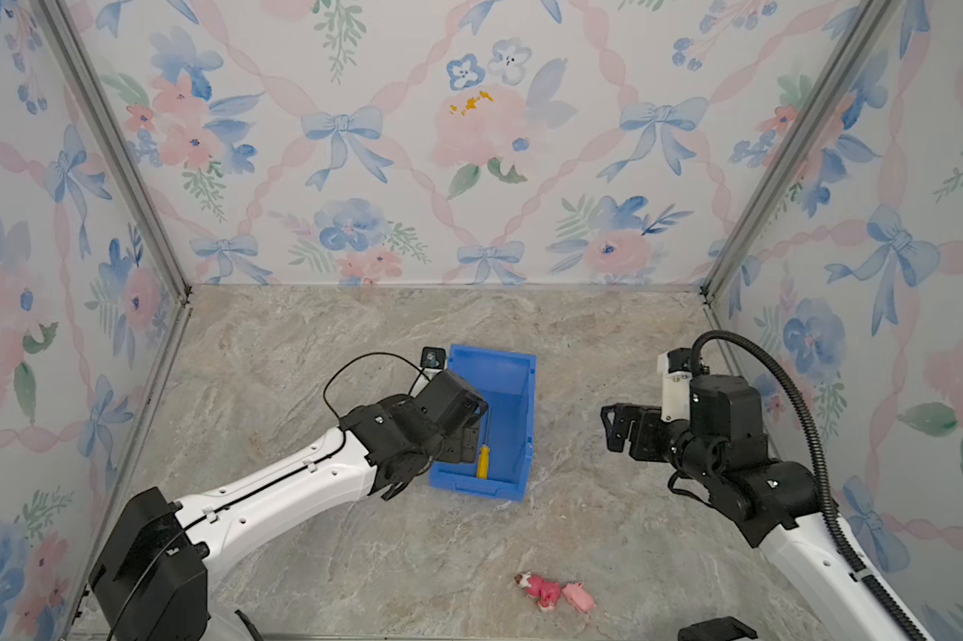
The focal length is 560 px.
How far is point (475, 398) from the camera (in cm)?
62.1
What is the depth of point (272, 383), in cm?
107.2
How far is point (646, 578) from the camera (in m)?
0.85
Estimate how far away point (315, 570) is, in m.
0.86
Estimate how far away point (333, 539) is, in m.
0.88
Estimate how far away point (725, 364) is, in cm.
110.9
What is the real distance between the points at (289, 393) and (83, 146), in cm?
53.8
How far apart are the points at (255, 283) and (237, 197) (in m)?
0.22
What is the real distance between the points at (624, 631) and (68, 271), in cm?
99.9
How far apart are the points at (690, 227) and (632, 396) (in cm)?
37.7
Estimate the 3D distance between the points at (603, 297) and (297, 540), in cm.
80.1
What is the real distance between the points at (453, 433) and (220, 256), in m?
0.79
